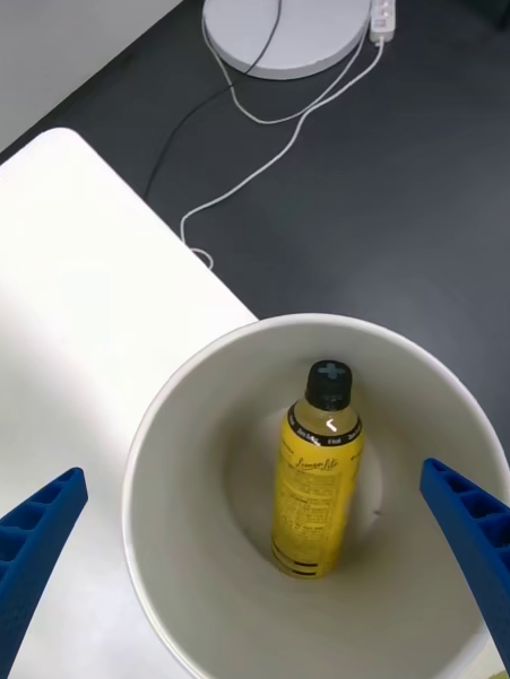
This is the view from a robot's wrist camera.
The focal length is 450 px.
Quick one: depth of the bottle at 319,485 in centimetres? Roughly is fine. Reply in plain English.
The z-distance from the camera to the bottle at 319,485 is 32 centimetres.
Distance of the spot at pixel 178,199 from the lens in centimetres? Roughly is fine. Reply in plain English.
The depth of the spot at pixel 178,199 is 141 centimetres.
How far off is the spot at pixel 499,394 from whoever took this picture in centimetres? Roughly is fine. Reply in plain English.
From the lens, the spot at pixel 499,394 is about 113 centimetres away.
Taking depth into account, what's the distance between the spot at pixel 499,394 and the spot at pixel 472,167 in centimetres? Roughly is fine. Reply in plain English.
The estimated distance from the spot at pixel 472,167 to the spot at pixel 499,394 is 68 centimetres.
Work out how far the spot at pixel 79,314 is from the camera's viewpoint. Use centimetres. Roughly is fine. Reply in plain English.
The distance between the lens and the spot at pixel 79,314 is 52 centimetres.
